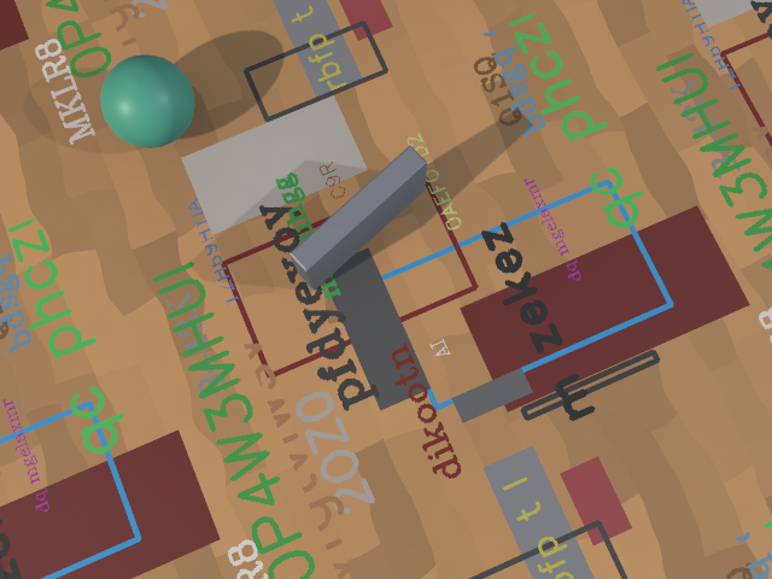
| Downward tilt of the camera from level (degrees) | 78° |
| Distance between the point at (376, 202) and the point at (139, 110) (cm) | 10.7 centimetres |
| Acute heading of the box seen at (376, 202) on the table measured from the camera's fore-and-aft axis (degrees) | 51° |
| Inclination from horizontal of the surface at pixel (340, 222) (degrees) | 0° |
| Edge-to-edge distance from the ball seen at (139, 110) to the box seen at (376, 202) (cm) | 7.8 centimetres |
